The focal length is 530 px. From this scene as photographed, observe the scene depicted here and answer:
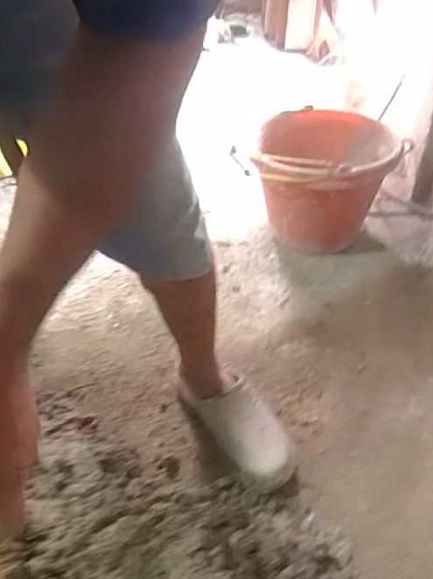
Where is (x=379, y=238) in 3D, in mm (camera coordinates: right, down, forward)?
(341, -104, 1109)

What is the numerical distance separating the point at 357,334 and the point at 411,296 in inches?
5.28

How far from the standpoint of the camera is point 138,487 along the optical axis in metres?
0.670

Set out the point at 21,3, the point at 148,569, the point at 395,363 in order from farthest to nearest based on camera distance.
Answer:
the point at 395,363, the point at 148,569, the point at 21,3

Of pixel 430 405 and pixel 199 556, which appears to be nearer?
pixel 199 556

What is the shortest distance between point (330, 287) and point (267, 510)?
18.16 inches

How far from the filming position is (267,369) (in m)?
0.892

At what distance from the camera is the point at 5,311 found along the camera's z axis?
1.058 feet

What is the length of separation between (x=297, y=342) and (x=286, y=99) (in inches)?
49.29

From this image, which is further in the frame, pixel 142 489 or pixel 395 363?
pixel 395 363

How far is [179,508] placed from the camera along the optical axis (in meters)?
0.649

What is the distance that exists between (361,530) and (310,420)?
0.596ft

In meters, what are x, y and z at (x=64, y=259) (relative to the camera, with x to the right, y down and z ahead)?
(-0.094, -0.018, 0.331)

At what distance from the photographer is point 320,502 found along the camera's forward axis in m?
0.719

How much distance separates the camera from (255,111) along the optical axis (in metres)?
2.004

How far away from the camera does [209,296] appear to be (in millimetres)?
695

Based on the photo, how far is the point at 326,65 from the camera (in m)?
1.795

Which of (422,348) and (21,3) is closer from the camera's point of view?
(21,3)

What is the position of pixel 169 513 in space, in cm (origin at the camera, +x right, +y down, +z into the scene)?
(-5.6, 27.2, 63.4)

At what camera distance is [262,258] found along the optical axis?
1.102 metres

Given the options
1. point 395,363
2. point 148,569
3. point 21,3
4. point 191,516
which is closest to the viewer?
point 21,3

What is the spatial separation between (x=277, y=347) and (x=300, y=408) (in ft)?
0.415

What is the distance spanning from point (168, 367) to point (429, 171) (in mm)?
680
